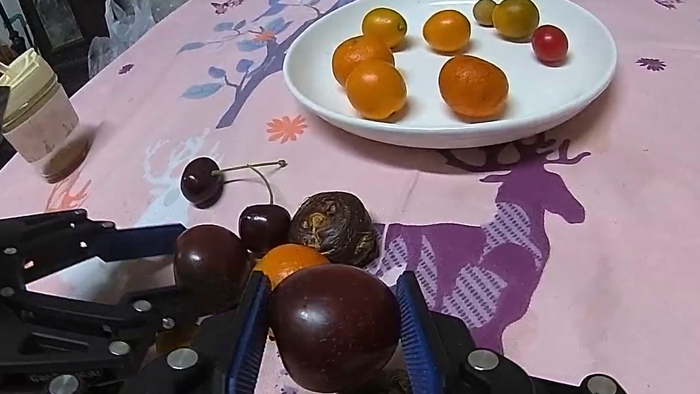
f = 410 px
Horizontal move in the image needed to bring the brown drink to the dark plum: right.
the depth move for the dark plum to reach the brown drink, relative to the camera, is farther
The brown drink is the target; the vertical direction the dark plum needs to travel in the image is up.
